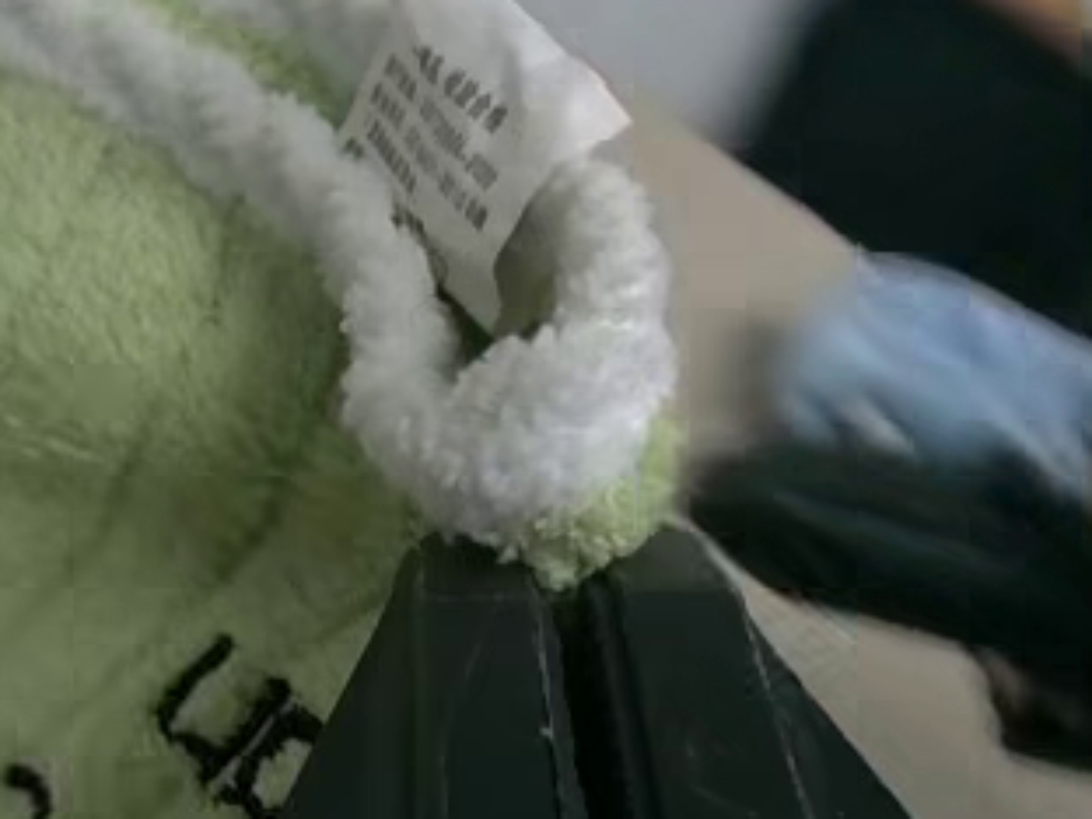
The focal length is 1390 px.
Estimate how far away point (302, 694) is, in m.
0.107
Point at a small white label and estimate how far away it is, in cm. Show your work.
Position in the image: (477, 138)
Edge pixels: (402, 216), (534, 18)
Span in pixels = √((534 - 402)² + (216 - 18)²) = 238 px
Actual span ≈ 1.8 cm
Depth = focal length · actual span / span in pixels = 1390 · 1.8 / 238 = 10.5 cm
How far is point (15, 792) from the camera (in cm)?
10.7
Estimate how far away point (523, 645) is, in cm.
7.3
